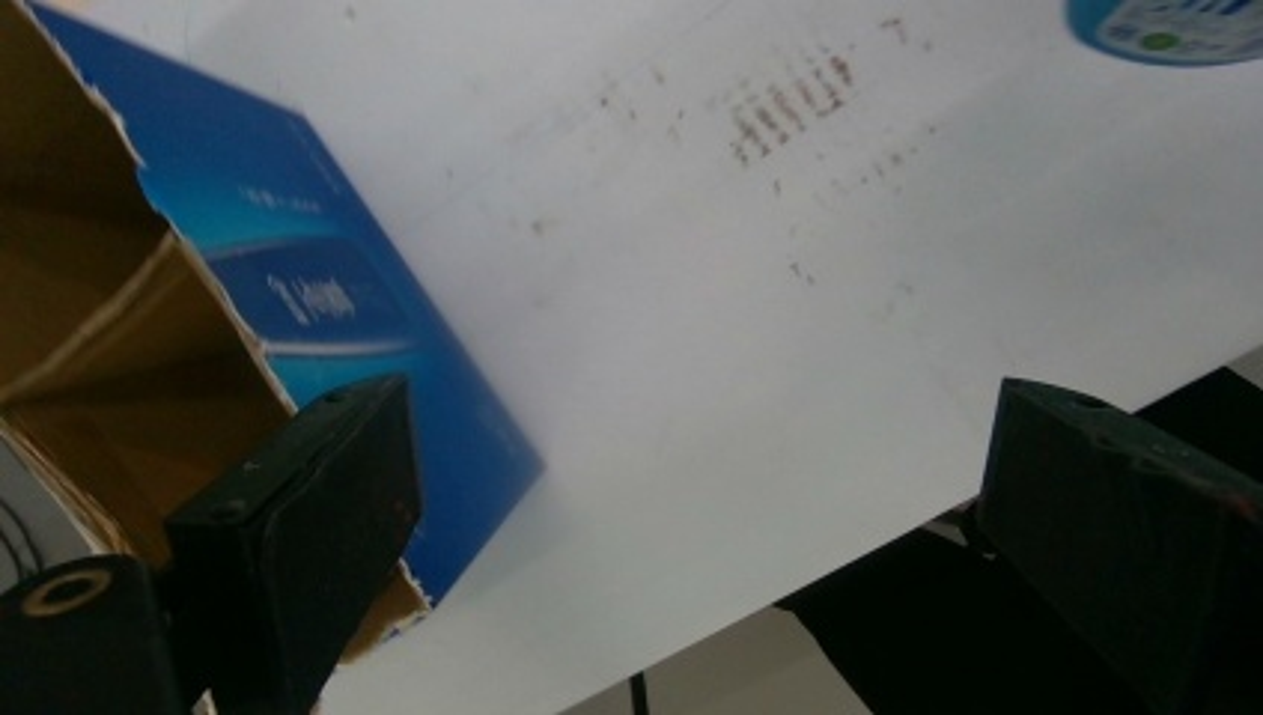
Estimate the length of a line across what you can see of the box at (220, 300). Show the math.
Physical size: about 18.4 cm
Edges: (13, 443), (361, 204)
Size in the image = sqrt((361 - 13)^2 + (443 - 204)^2) = 422 px
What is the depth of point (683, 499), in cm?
37.9
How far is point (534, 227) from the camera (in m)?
0.362
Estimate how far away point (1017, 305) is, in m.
0.348
